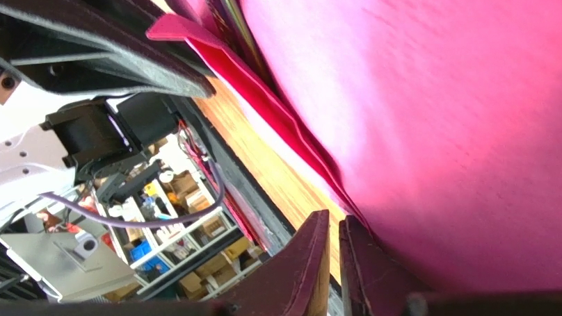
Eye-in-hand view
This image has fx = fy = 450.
Please report the distance between the lens and the spot at pixel (146, 42). Answer in centimetres. Answer: Roughly 17.8 centimetres from the viewpoint.
The spot at pixel (238, 275) and the spot at pixel (275, 100): which is further from the camera? Answer: The spot at pixel (238, 275) lies farther out.
Which is further into the scene, the spot at pixel (44, 251) or the spot at pixel (311, 66)? Answer: The spot at pixel (44, 251).
What's the distance from my viewpoint to the spot at pixel (190, 232)? Answer in centimetres. Answer: It's roughly 484.7 centimetres from the lens.
How far back from the lens is the spot at pixel (425, 228)? Answer in centimetres. Answer: It's roughly 9.6 centimetres from the lens.
Please compute the straight-line distance between the spot at pixel (275, 100) and the spot at pixel (44, 251). Answer in centimetres. Answer: Close to 102.0 centimetres.
